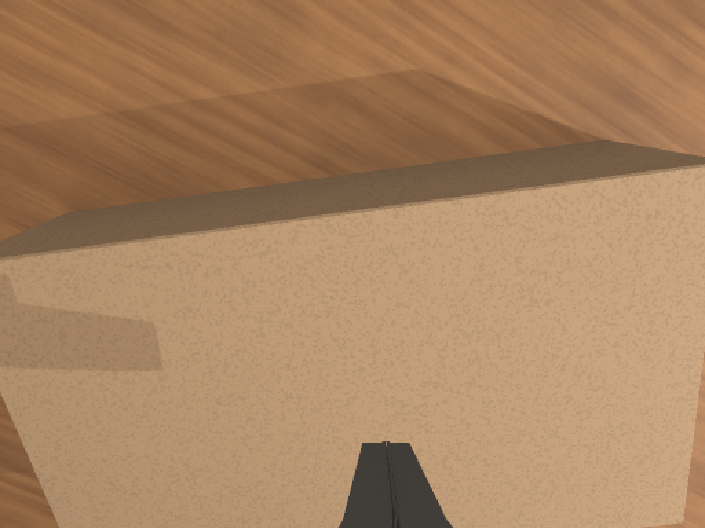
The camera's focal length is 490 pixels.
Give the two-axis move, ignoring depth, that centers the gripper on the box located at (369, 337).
Left by 0.2 centimeters / up by 1.2 centimeters

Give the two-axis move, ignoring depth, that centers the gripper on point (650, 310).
Right by 9.5 centimeters / up by 2.1 centimeters

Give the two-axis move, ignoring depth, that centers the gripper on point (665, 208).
Right by 9.2 centimeters / up by 5.7 centimeters

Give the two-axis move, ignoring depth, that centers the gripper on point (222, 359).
Left by 5.4 centimeters / up by 0.3 centimeters

